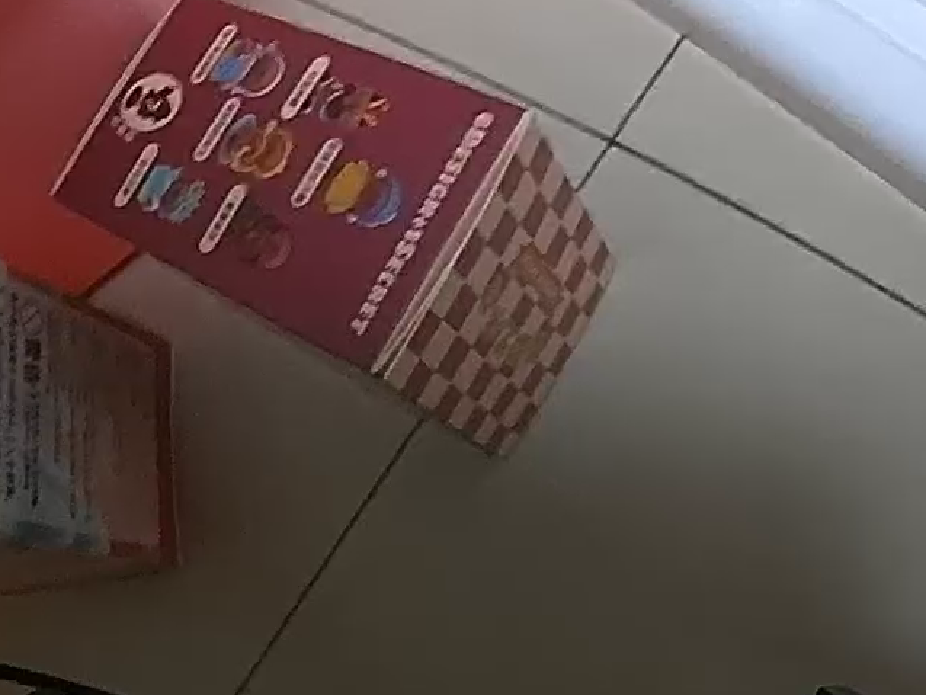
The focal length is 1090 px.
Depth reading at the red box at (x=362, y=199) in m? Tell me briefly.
The camera is 0.219 m from the red box at (x=362, y=199).
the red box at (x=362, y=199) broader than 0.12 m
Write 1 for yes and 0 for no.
0
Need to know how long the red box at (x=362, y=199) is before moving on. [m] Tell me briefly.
It's 0.133 m long.
